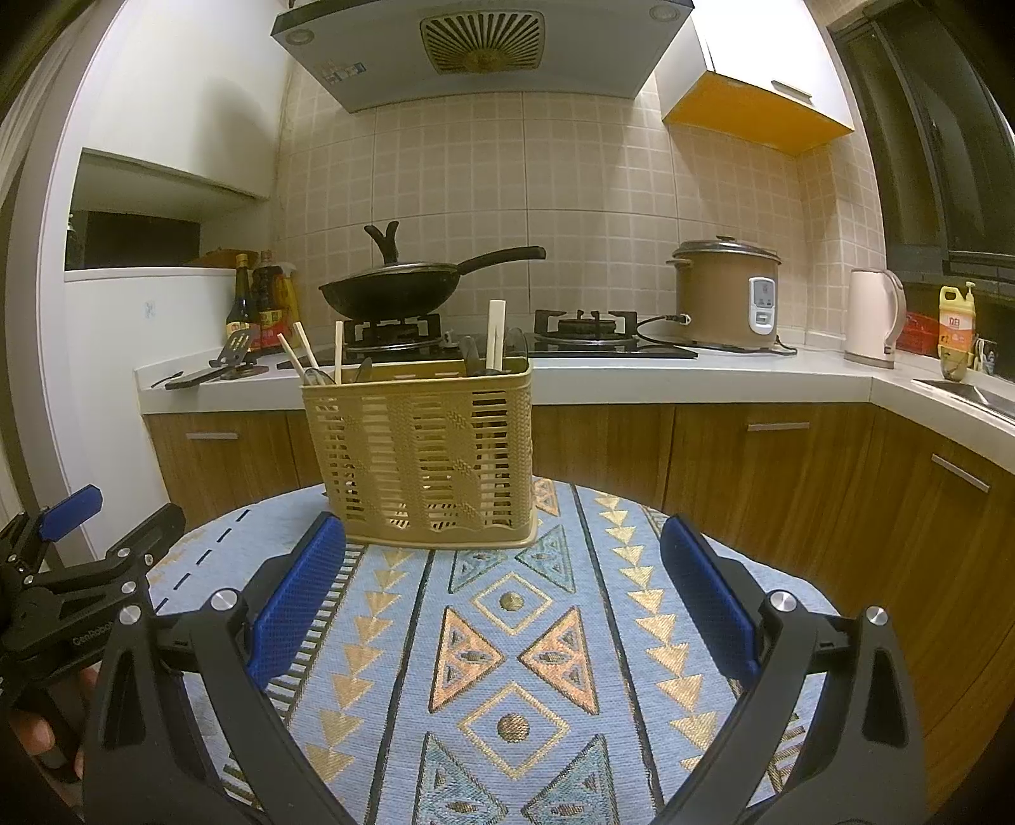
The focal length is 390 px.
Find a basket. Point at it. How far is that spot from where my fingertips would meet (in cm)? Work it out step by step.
Where the fingertips would meet: at (509, 521), depth ≈ 12.9 cm
Basket: at (424, 450), depth ≈ 28.9 cm
Forward = object depth - fingertip depth = 28.9 - 12.9 = 16.0 cm
Right of the fingertips ≈ -6.2 cm
Down from the fingertips ≈ -0.8 cm
Straight-line distance = sqrt(forward^2 + right^2 + down^2) = sqrt(16.0^2 + (-6.2)^2 + (-0.8)^2) = 17.2 cm
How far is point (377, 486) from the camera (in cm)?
30.4
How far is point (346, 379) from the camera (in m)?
0.351
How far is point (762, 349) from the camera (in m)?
0.712
